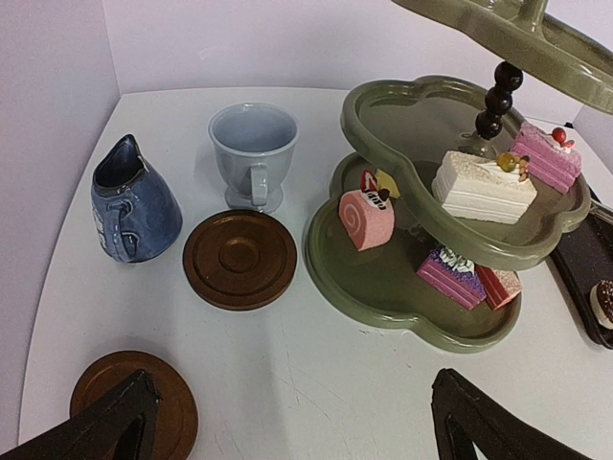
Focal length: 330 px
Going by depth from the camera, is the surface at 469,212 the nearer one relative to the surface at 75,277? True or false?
True.

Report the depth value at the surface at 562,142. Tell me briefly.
The distance between the lens and the surface at 562,142 is 21 cm.

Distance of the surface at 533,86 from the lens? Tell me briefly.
Looking through the camera, the surface at 533,86 is about 60 cm away.

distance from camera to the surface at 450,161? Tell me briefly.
Along the camera's viewing axis, the surface at 450,161 is 18 cm out.

